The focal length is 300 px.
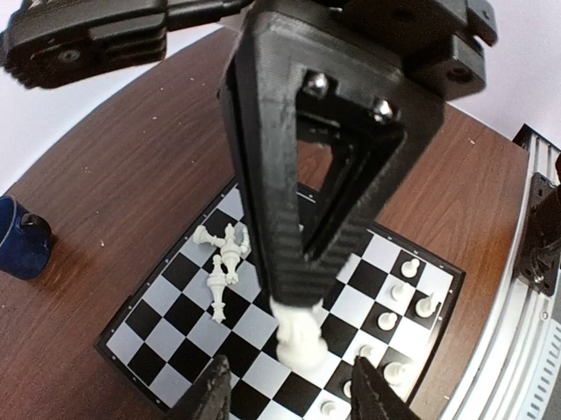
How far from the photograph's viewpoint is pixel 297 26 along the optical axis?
6.6cm

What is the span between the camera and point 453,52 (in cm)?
6.3

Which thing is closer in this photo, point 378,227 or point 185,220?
point 378,227

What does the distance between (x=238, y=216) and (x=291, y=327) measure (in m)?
0.230

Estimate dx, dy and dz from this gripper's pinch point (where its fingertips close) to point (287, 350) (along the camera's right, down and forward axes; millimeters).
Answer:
(-2, -8, 0)

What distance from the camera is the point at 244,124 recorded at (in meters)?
0.080

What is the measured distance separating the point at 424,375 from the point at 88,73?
1.014 ft

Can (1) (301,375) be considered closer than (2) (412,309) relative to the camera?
Yes

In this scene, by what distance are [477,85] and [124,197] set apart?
392mm

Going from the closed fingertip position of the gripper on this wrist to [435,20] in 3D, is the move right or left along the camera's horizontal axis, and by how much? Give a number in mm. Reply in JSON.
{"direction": "right", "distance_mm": 37}

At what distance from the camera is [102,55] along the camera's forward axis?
2.75 inches

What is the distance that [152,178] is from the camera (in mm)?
364

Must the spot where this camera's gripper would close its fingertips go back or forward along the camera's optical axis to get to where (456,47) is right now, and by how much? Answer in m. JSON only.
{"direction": "back", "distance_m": 0.030}

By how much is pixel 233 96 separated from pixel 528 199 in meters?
0.438

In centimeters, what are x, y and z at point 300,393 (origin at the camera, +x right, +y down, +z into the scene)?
(1.0, 14.9, 22.1)

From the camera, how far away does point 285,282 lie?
3.28 inches

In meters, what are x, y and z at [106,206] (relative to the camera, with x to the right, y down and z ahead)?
(-0.244, -0.016, 0.345)

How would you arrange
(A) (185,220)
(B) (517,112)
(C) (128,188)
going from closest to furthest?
(A) (185,220)
(C) (128,188)
(B) (517,112)

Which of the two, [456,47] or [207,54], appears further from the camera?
[207,54]

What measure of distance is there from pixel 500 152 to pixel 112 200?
1.903 feet

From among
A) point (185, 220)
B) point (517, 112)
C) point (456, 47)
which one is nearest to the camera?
point (456, 47)

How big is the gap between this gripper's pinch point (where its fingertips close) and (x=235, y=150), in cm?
7.8

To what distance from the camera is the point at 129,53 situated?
0.073 m

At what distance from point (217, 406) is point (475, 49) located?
0.134 m

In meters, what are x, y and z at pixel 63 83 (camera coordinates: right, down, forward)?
(-0.079, -0.047, 0.076)

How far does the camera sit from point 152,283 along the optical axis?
0.899ft

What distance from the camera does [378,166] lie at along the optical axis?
3.53 inches
